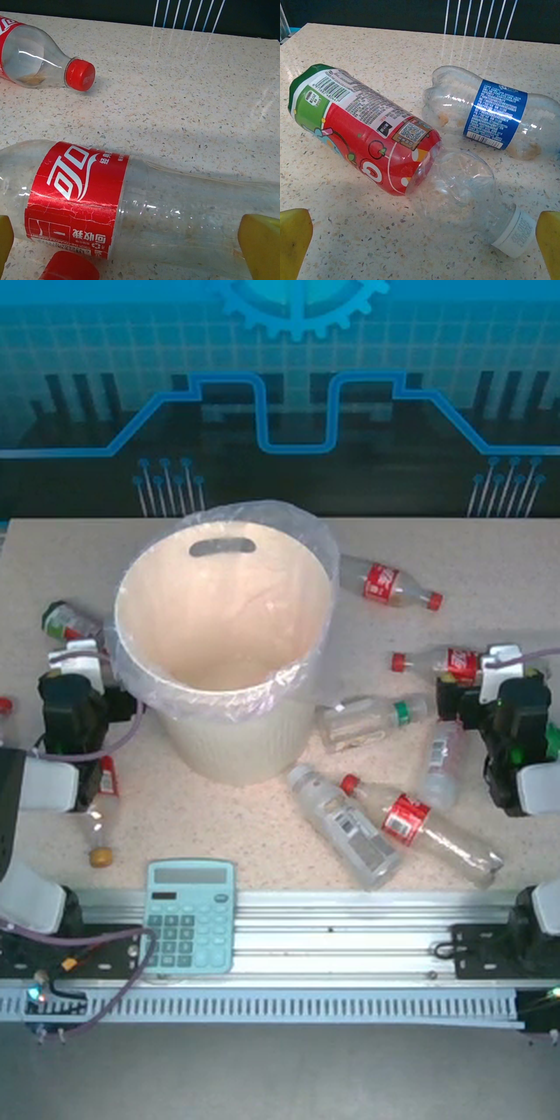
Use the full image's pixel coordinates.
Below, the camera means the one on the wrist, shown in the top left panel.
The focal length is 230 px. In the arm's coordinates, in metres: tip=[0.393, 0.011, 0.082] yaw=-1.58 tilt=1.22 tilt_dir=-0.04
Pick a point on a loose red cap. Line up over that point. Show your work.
Loose red cap: pixel (68, 268)
Going straight down, the gripper lands at: (118, 253)
Error right in the image ≈ -0.026 m
Error up in the image ≈ -0.005 m
Image right, in the arm's axes = (cos(yaw), sin(yaw)) = (cos(-1.58), sin(-1.58)) = (-0.009, -1.000)
Image up, in the arm's axes = (-sin(yaw), cos(yaw)) = (1.000, -0.009)
Move = error right * image right + error up * image up = -0.026 * (-0.009, -1.000) + (-0.005) * (1.000, -0.009) = (-0.005, 0.026) m
Target = tip + move = (0.393, 0.011) + (-0.005, 0.026) = (0.388, 0.037) m
Length of the move = sqrt((-0.005)^2 + 0.026^2) = 0.026 m
Already lined up (within 0.02 m)? 0.026 >= 0.02, so no
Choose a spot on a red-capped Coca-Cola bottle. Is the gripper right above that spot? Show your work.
Red-capped Coca-Cola bottle: pixel (10, 49)
Going straight down, the gripper lands at: (118, 253)
Error right in the image ≈ -0.111 m
Error up in the image ≈ 0.180 m
Image right, in the arm's axes = (cos(yaw), sin(yaw)) = (cos(-1.58), sin(-1.58)) = (-0.009, -1.000)
Image up, in the arm's axes = (-sin(yaw), cos(yaw)) = (1.000, -0.009)
Move = error right * image right + error up * image up = -0.111 * (-0.009, -1.000) + 0.180 * (1.000, -0.009) = (0.181, 0.109) m
Target = tip + move = (0.393, 0.011) + (0.181, 0.109) = (0.574, 0.120) m
Length of the move = sqrt(0.181^2 + 0.109^2) = 0.211 m
Lined up (within 0.02 m)? 0.211 >= 0.02, so no
